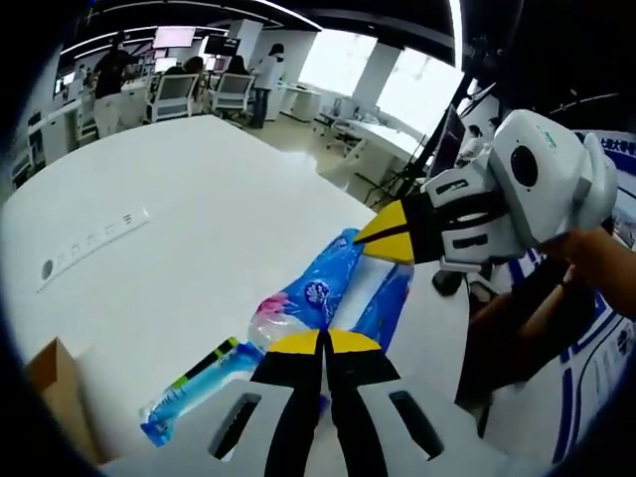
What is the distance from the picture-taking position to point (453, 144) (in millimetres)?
563

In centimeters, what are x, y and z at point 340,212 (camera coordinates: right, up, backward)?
(3.3, 5.4, -46.8)

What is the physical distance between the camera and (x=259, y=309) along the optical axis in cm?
12.3

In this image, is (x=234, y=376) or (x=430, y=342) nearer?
(x=234, y=376)

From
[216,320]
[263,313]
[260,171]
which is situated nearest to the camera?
[263,313]

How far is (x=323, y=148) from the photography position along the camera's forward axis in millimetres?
3089

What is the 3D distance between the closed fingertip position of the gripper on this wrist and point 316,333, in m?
0.025

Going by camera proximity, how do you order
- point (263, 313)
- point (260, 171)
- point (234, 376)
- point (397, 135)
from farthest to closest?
1. point (397, 135)
2. point (260, 171)
3. point (234, 376)
4. point (263, 313)

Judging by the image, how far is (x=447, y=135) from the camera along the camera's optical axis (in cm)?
47.5

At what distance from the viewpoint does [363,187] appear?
2458 millimetres

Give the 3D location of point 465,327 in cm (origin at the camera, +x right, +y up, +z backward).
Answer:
(28.9, -18.8, -33.2)

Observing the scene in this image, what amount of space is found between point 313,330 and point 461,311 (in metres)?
0.411

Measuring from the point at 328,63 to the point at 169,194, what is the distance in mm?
5309

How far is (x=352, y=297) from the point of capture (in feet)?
0.450

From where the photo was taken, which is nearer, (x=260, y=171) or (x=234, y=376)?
(x=234, y=376)

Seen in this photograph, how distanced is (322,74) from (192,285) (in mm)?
5409

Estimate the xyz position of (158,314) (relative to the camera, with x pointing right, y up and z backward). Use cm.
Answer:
(-19.8, -9.3, -17.7)

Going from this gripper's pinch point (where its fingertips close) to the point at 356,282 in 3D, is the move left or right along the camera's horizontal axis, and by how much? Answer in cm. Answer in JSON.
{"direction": "right", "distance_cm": 2.4}

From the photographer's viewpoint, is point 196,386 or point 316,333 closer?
point 316,333

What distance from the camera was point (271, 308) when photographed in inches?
4.75

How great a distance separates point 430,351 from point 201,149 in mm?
702

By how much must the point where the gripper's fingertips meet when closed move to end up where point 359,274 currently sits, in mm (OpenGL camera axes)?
(27, 22, -27)

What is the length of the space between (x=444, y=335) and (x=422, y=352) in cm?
7.2

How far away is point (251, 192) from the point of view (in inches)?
16.15

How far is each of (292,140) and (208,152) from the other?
277.3cm

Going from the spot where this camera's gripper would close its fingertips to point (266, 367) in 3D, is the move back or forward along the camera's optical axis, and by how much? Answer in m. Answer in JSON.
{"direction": "back", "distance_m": 0.054}

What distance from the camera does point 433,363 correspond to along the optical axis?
0.254 metres
